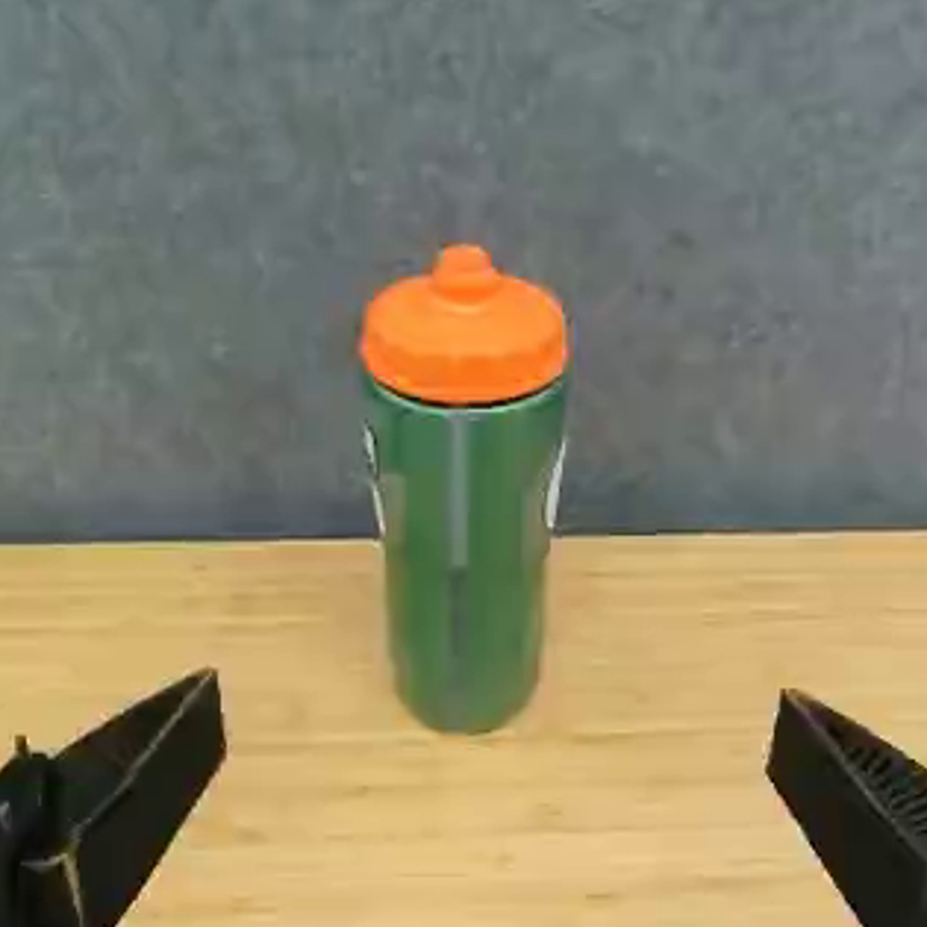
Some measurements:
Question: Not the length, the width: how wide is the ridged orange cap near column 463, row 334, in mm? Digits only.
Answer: 64

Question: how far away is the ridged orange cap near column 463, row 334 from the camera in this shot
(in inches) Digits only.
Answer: 8.5

